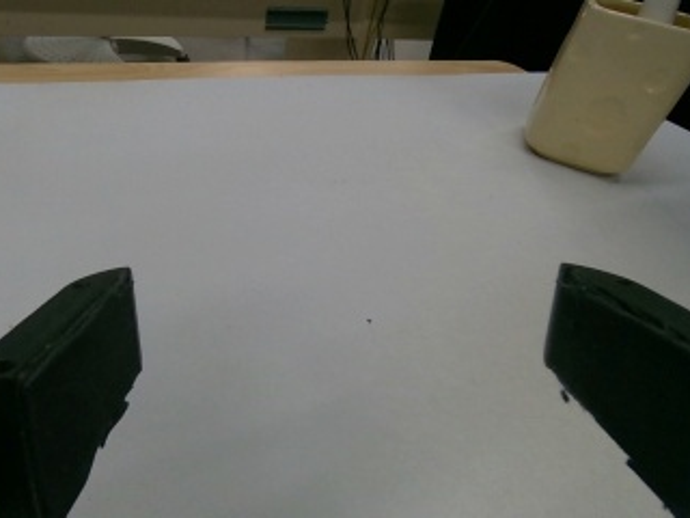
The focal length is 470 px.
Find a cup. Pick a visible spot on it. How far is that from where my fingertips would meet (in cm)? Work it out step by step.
Where the fingertips would meet: at (331, 290), depth ≈ 11.4 cm
Cup: at (628, 61), depth ≈ 31.7 cm
Ahead = object depth − fingertip depth = 31.7 − 11.4 = 20.3 cm
Right of the fingertips ≈ 22.0 cm
Down from the fingertips ≈ -14.2 cm
Distance = √(ahead² + right² + down²) = √(20.3² + 22.0² + (-14.2)²) = 33.1 cm
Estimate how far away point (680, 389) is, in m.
0.065
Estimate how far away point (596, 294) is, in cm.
7.9
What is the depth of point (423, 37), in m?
1.600
